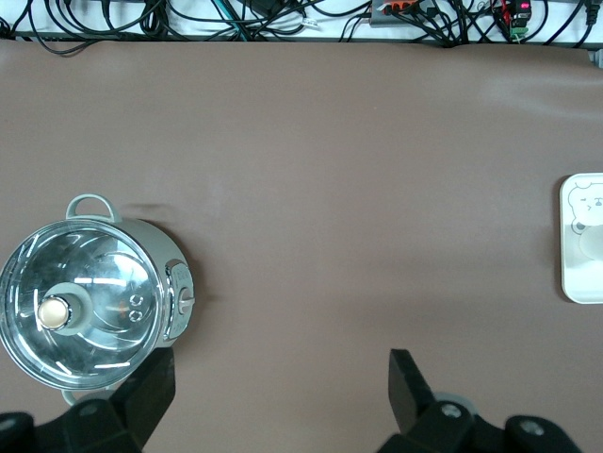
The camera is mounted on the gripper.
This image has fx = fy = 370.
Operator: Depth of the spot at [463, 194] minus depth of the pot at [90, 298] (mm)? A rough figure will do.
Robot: Roughly 140 millimeters.
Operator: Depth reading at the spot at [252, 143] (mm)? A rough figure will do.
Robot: Looks like 637 millimeters.
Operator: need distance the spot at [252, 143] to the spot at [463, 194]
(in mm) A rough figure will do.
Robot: The distance is about 376 millimeters.
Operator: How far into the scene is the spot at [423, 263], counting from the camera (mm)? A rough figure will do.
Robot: Around 627 millimeters.
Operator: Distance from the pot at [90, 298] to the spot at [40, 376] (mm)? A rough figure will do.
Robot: I get 148 millimeters.
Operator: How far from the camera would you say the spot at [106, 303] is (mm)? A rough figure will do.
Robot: Maybe 579 millimeters.
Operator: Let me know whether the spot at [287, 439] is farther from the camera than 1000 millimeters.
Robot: Nope
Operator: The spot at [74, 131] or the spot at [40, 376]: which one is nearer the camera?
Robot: The spot at [40, 376] sits closer.
